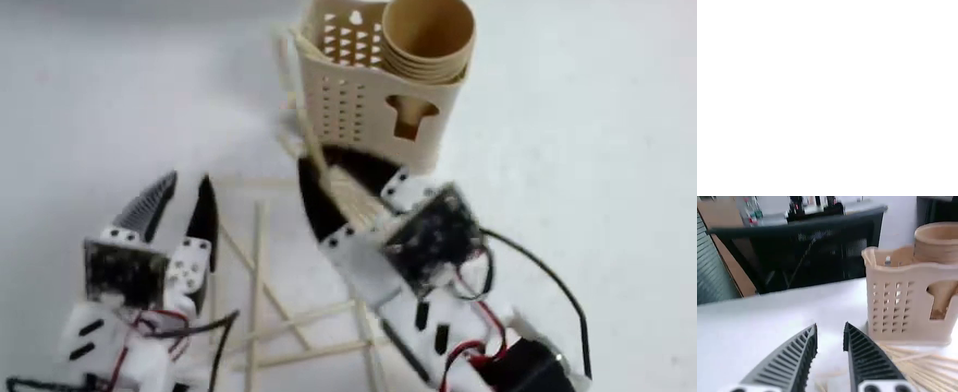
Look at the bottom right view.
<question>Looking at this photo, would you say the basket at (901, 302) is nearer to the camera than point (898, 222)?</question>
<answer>Yes</answer>
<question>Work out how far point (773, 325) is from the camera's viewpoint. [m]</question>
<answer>0.401 metres</answer>
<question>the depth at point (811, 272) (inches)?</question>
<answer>23.3 inches</answer>
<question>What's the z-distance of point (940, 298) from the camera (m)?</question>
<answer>0.259 metres</answer>
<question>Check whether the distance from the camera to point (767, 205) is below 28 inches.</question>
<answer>No</answer>
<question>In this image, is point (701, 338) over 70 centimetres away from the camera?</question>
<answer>No</answer>
